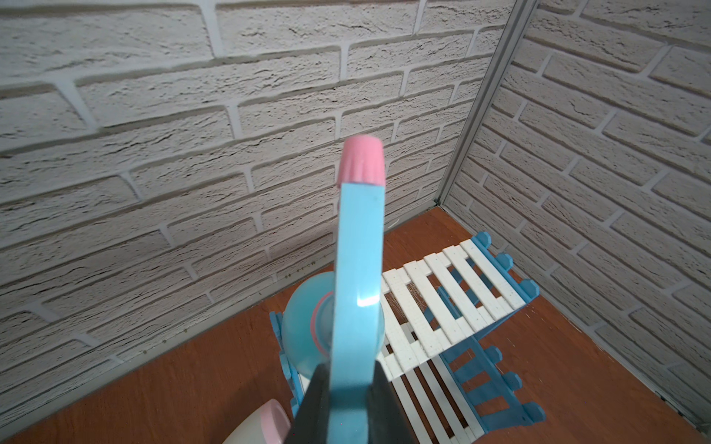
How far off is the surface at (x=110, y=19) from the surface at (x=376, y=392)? 13.7 inches
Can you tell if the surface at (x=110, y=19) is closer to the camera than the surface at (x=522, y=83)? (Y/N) Y
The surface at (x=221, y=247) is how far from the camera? 17.9 inches
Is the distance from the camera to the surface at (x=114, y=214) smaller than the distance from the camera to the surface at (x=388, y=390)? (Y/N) N
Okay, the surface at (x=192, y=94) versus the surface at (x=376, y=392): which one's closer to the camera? The surface at (x=376, y=392)
